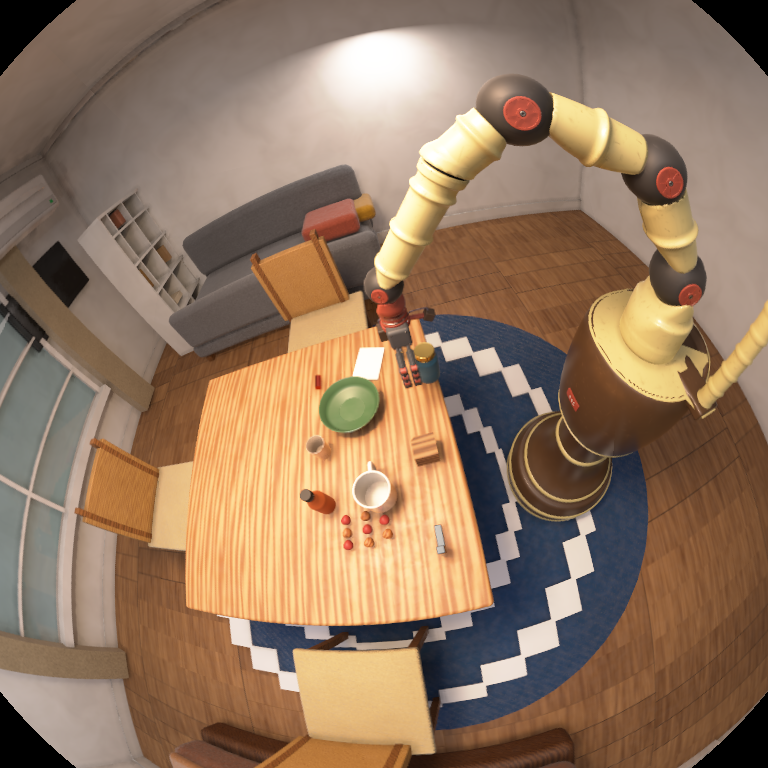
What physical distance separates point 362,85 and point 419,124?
24.01 inches

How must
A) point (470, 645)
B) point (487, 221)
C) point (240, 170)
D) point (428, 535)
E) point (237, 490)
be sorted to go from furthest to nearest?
point (487, 221)
point (240, 170)
point (470, 645)
point (237, 490)
point (428, 535)

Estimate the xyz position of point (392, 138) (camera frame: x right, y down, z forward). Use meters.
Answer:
(0.074, -2.127, 1.953)

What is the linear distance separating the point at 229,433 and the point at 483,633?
1.383m

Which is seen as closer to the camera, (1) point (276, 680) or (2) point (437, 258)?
(1) point (276, 680)

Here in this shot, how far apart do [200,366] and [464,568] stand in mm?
2802

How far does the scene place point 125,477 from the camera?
1.068 m

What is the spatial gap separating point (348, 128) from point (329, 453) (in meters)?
2.561

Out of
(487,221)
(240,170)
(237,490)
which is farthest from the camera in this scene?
(487,221)

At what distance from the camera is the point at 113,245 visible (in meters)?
1.534

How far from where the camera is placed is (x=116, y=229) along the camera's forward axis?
1.528 m

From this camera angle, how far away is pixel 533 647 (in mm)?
831

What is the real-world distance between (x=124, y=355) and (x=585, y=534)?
4.071 m

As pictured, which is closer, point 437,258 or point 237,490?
point 237,490

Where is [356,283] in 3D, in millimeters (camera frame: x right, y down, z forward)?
(-199, -726, 2055)

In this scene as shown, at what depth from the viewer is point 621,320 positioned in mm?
499

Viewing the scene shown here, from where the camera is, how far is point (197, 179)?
1881mm

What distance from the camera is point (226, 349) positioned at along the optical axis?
2.505m

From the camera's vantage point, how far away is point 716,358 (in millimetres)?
1216

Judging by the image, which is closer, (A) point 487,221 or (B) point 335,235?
(B) point 335,235

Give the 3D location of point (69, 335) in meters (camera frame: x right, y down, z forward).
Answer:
(-2.716, -0.419, 1.494)

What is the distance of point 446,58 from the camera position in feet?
4.329

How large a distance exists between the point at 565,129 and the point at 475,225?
112.95 inches
